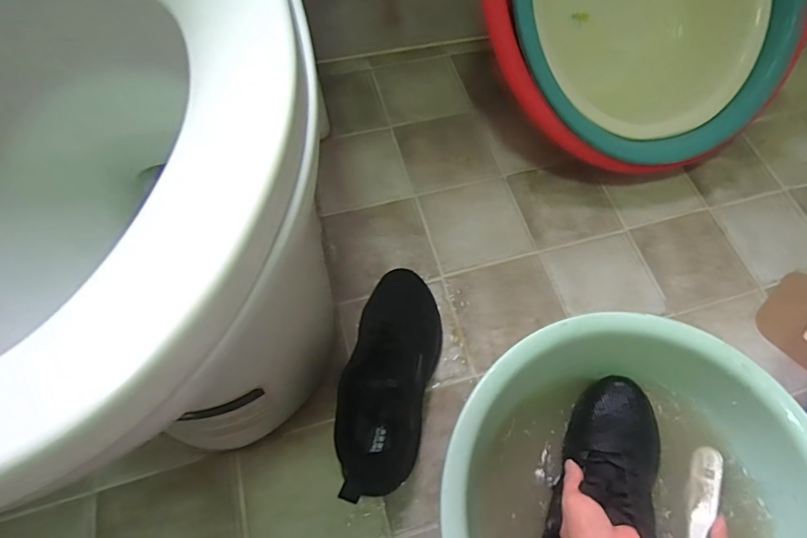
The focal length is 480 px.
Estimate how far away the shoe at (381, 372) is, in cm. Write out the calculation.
Edge pixels: (408, 269), (356, 503)
Real size across the view ≈ 29.3 cm
Apparent size = √((408 - 356)² + (503 - 269)²) = 240 px
Depth = focal length · real size / apparent size = 480 · 29.3 / 240 = 58.6 cm
